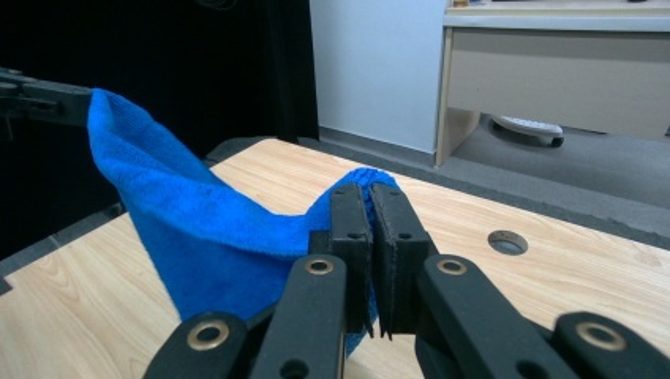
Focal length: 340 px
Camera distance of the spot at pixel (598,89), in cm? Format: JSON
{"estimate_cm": 123}
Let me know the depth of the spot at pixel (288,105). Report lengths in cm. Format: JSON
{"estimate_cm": 172}
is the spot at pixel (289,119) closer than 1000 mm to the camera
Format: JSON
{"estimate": false}
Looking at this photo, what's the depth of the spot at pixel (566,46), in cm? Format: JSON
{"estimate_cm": 123}
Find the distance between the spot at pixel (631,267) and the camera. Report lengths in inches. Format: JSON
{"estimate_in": 16}
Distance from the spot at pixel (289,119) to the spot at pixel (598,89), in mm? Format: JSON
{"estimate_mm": 1294}
